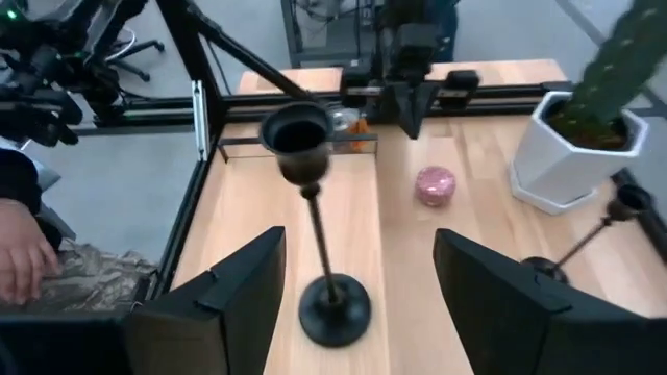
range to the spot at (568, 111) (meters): 0.46
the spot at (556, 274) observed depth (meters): 0.46
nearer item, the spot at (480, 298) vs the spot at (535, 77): spot at (480, 298)
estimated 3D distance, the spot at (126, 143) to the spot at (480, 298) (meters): 2.25
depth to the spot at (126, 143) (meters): 1.95
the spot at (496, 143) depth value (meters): 0.63
